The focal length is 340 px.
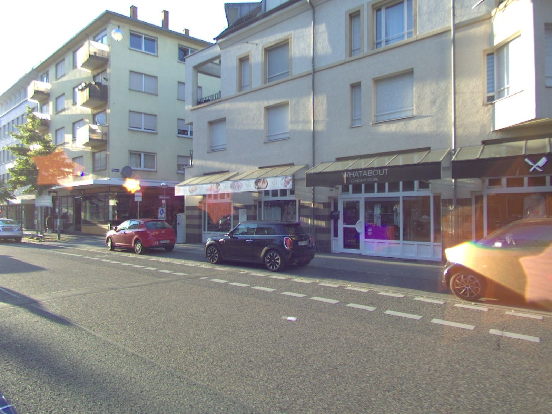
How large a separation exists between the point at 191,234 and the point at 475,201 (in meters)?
13.6

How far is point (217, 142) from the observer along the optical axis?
18.4 m

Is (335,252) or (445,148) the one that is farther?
(335,252)

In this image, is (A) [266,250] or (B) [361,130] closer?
(A) [266,250]

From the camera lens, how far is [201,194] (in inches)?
656

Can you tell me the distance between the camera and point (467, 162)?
10.00 meters

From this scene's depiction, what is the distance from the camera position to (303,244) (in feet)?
33.2

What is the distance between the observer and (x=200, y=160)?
18.7 meters

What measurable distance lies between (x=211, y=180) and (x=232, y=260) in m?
8.51

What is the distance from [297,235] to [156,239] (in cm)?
669

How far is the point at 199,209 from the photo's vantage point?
18.8 metres

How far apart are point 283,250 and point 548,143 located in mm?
7694

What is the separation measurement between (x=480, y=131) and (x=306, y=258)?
6554 mm

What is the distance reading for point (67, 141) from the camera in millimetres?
29730

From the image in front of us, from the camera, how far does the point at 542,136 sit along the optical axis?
10.3 meters

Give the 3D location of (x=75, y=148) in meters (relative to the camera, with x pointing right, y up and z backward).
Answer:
(-17.38, 4.94, -28.62)

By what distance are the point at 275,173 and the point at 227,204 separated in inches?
154

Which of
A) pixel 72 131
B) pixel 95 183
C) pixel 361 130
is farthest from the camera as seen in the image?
pixel 72 131

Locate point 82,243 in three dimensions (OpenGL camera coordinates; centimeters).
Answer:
(-1176, -217, -2011)

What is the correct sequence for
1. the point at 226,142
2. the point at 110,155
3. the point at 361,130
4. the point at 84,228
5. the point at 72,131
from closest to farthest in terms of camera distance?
the point at 361,130, the point at 226,142, the point at 110,155, the point at 84,228, the point at 72,131

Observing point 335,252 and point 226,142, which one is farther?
point 226,142

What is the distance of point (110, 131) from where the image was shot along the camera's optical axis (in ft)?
82.2

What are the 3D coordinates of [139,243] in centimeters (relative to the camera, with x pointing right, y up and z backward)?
(-568, -149, -1389)
